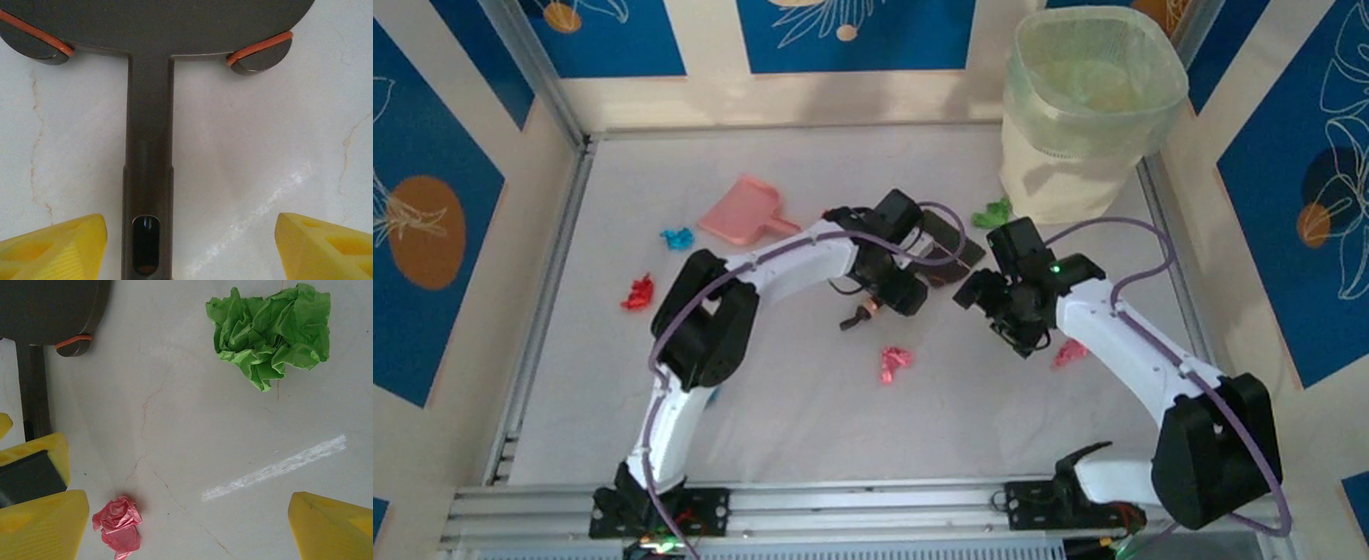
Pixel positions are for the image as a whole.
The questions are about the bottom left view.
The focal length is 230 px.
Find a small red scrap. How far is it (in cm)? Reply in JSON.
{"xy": [118, 521], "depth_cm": 21.0}
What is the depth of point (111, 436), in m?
0.212
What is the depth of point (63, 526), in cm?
7.8
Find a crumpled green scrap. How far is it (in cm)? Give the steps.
Pixel: (268, 332)
Edges: (213, 341), (328, 335)
Size in the image = sqrt((328 - 213)^2 + (341 - 335)^2) = 115 px
Real size ≈ 5.8 cm
Distance = focal length * real size / size in the image = 230 * 5.8 / 115 = 11.6 cm
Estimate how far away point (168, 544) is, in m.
0.232
